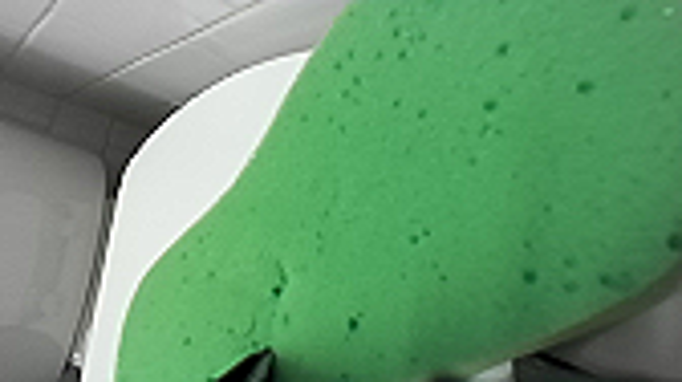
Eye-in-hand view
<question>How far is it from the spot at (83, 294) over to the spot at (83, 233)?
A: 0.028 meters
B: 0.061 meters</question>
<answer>B</answer>
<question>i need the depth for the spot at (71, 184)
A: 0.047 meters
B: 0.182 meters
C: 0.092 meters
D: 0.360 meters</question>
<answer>D</answer>
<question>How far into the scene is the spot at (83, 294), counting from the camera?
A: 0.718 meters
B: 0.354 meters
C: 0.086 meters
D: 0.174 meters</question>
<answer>B</answer>
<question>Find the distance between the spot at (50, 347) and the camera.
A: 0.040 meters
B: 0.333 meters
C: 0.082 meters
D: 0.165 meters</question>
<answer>B</answer>
